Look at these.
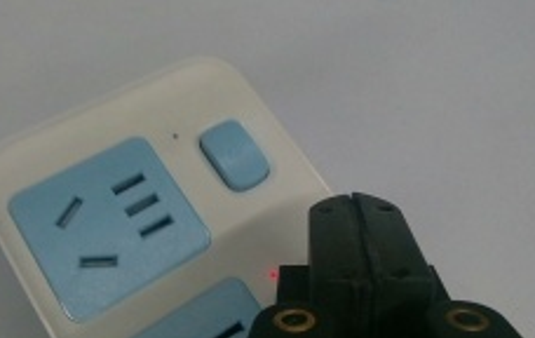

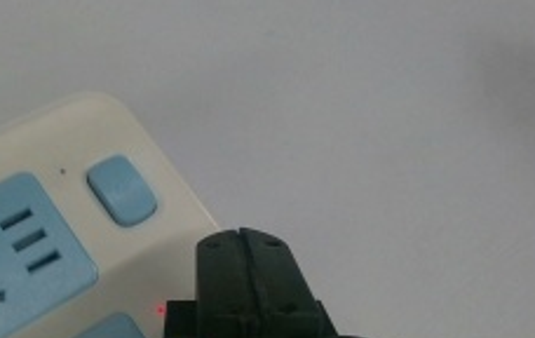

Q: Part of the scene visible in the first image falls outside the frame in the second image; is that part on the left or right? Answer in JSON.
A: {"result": "left"}
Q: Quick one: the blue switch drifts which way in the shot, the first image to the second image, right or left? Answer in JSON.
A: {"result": "left"}
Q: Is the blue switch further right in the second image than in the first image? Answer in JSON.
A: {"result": "no"}
